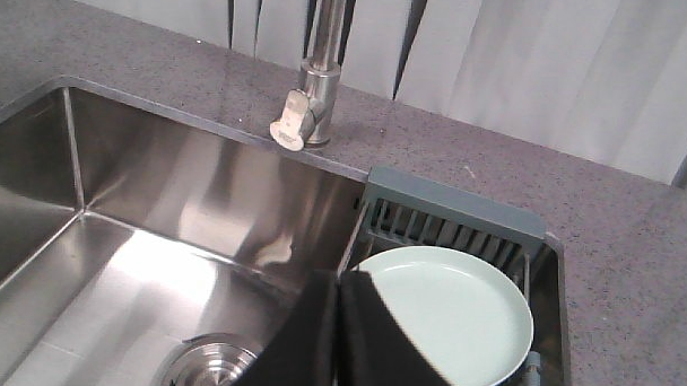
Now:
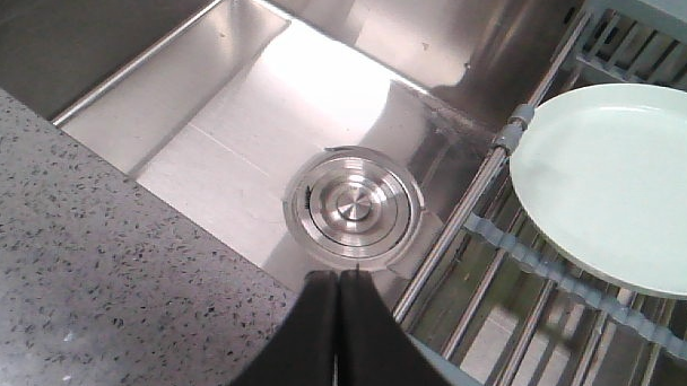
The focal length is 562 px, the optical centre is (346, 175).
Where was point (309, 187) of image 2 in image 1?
[172, 381]
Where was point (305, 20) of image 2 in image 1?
[146, 229]
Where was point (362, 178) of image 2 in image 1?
[220, 362]
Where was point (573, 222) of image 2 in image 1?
hidden
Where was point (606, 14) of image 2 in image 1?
[378, 201]
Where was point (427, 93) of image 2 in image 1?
[265, 274]
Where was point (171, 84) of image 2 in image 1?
[25, 309]
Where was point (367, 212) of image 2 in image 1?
out of view
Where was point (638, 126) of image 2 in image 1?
[418, 277]
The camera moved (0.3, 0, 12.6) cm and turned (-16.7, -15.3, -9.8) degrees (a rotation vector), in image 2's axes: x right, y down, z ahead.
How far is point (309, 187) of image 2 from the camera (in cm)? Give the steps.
Match in image 1: (172, 381)
Lens distortion: small
Corrected for the turn = (172, 381) rotated by (16.7, 15.3, 9.8) degrees = (317, 187)
Parallax in x = 317 - 309 = 8 px, too small to triangulate
Depth ≈ 55.5 cm
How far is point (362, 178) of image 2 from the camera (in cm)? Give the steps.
Match in image 1: (220, 362)
Lens distortion: small
Corrected for the turn = (220, 362) rotated by (16.7, 15.3, 9.8) degrees = (361, 179)
Parallax in x = 361 - 362 = -1 px, too small to triangulate
Depth ≈ 56.4 cm
